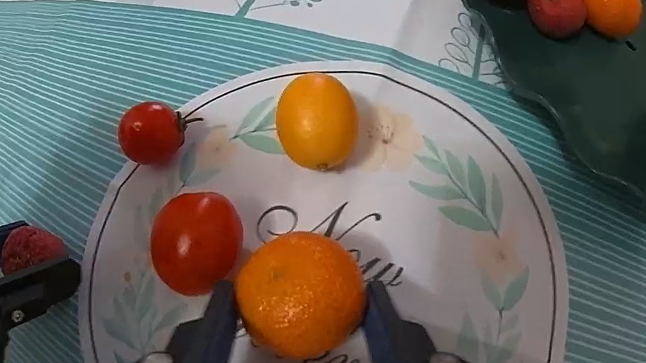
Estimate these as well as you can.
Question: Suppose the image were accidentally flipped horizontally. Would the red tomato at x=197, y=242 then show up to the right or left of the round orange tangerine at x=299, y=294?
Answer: right

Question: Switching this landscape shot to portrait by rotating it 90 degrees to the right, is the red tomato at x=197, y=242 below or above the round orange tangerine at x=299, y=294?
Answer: above

